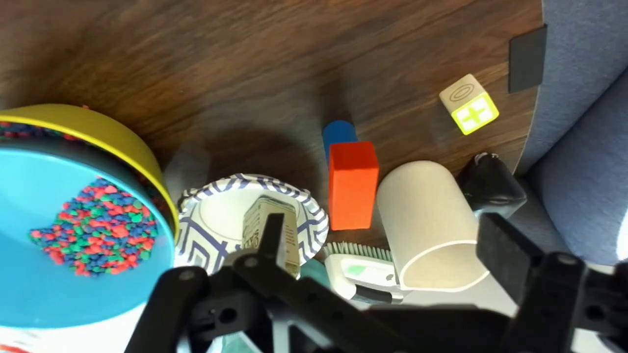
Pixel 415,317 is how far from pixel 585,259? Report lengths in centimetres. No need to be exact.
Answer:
140 centimeters
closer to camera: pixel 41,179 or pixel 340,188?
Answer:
pixel 340,188
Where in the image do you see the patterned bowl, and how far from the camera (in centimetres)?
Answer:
314,215, 33 centimeters
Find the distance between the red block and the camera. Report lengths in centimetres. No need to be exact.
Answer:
24 centimeters
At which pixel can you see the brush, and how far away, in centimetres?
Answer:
363,269, 43 centimeters
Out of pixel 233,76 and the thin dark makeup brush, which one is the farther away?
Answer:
I don't see a thin dark makeup brush.
